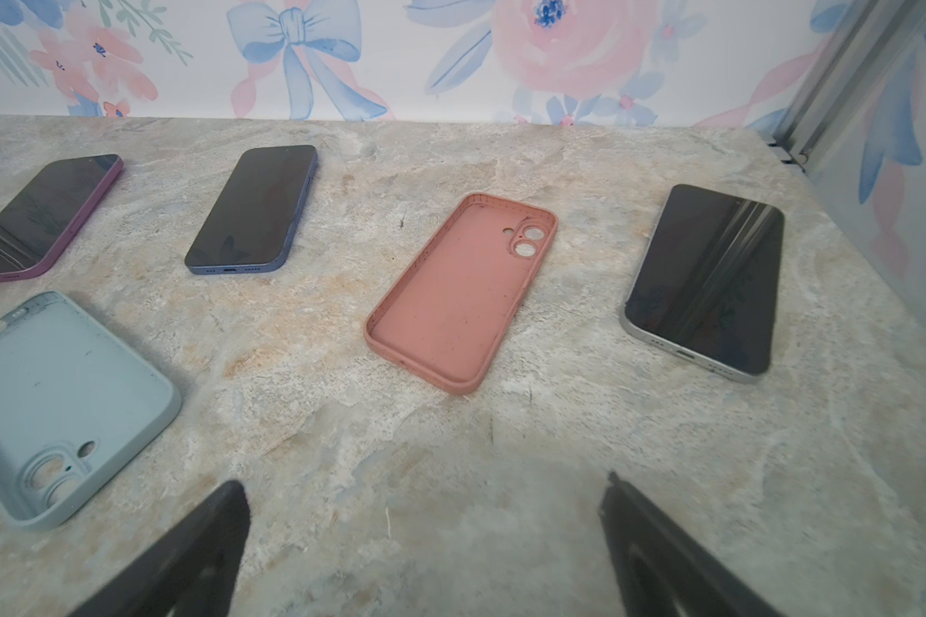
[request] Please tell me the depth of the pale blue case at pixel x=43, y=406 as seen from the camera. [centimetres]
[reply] The depth of the pale blue case at pixel x=43, y=406 is 20.6 centimetres.
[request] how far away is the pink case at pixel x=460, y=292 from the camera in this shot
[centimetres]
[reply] The range from the camera to the pink case at pixel x=460, y=292 is 23.9 centimetres.
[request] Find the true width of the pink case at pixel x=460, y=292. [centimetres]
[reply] In reality, the pink case at pixel x=460, y=292 is 7.6 centimetres wide.
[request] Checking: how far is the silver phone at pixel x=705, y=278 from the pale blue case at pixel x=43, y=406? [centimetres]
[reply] The distance separating the silver phone at pixel x=705, y=278 and the pale blue case at pixel x=43, y=406 is roughly 38.6 centimetres.
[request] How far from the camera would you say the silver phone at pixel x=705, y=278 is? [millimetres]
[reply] Measured from the camera, the silver phone at pixel x=705, y=278 is 226 millimetres away.
